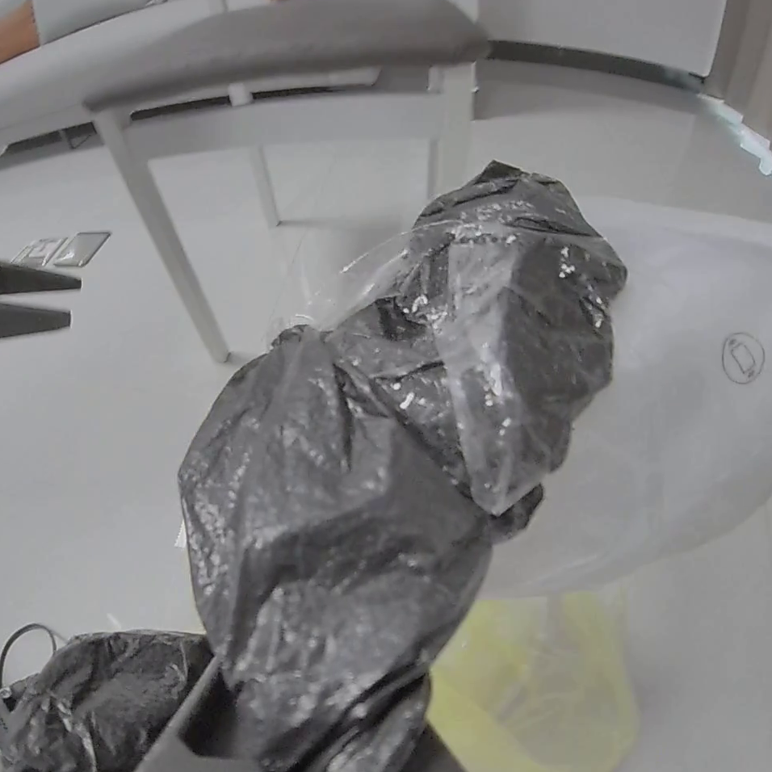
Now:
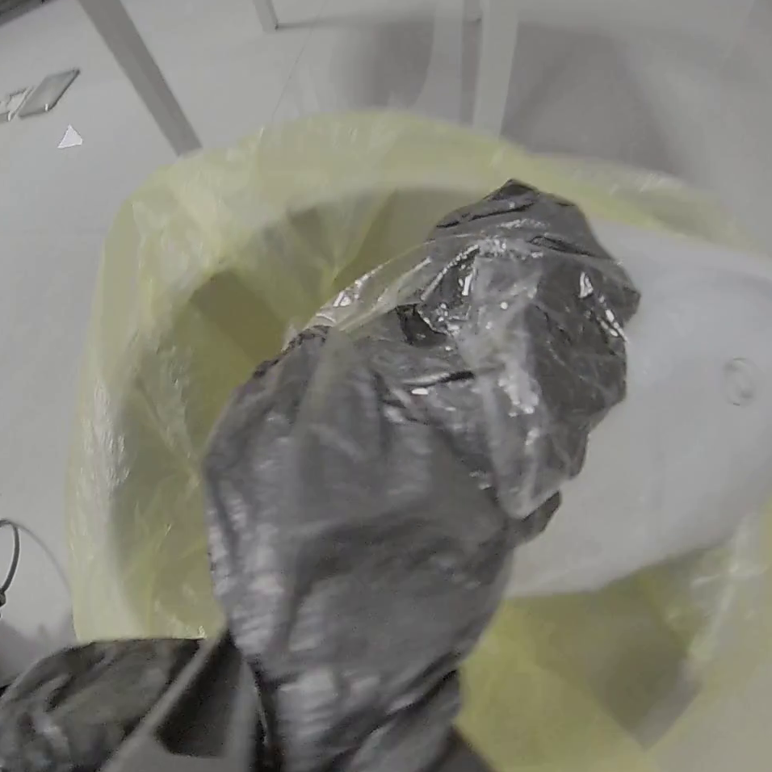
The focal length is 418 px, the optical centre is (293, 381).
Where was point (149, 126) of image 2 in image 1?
[174, 301]
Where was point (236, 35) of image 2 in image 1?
[245, 225]
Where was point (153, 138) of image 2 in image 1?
[177, 313]
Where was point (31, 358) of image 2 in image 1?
[68, 489]
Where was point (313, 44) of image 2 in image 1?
[308, 242]
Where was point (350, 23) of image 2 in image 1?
[337, 224]
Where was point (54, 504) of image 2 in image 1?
[85, 613]
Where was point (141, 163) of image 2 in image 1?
[167, 334]
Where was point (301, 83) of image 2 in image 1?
[298, 279]
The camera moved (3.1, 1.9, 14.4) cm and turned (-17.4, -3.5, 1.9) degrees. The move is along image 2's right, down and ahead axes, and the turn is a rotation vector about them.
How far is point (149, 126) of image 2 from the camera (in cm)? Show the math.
Same point in image 1: (174, 301)
Lens distortion: too large to triangulate
Depth by eye ≈ 57.3 cm
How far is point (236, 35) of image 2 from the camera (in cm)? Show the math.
Same point in image 1: (245, 225)
Lens distortion: too large to triangulate
Depth by eye ≈ 61.2 cm
